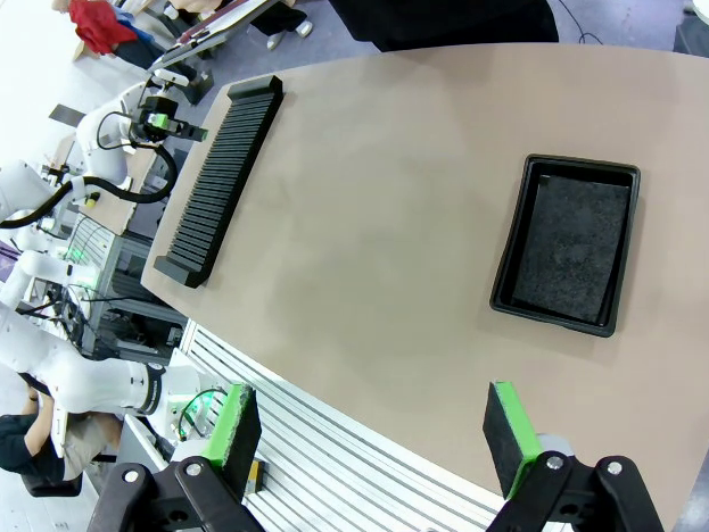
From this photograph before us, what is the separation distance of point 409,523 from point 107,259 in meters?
1.687

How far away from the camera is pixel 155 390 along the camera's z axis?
33.77 inches

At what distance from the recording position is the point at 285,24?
2585 mm

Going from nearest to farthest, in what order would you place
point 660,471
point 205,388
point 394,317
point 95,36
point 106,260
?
point 660,471
point 394,317
point 205,388
point 106,260
point 95,36

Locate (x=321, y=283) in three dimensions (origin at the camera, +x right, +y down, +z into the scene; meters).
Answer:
(-0.050, 0.027, 0.621)

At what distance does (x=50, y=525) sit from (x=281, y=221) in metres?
3.082

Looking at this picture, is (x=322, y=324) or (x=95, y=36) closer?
(x=322, y=324)

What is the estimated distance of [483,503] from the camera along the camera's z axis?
1.725 ft

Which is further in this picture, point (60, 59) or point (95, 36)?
point (60, 59)

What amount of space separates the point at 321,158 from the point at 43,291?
101.88 inches

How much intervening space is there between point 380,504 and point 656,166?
655 mm

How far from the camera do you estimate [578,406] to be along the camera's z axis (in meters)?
0.364

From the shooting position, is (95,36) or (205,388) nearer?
(205,388)

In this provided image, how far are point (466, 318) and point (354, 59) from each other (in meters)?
0.552

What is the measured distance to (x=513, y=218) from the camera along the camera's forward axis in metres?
0.440

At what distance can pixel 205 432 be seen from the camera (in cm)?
90.5

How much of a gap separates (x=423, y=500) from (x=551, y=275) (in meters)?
0.419

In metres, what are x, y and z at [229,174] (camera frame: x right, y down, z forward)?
(-0.267, -0.196, 0.835)

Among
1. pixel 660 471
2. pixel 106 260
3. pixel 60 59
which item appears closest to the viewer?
pixel 660 471

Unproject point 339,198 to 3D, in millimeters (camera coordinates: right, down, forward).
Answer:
(-24, -108, 649)

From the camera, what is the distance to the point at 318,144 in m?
0.721

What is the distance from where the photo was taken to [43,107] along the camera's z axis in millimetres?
2970

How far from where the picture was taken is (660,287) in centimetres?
34.3
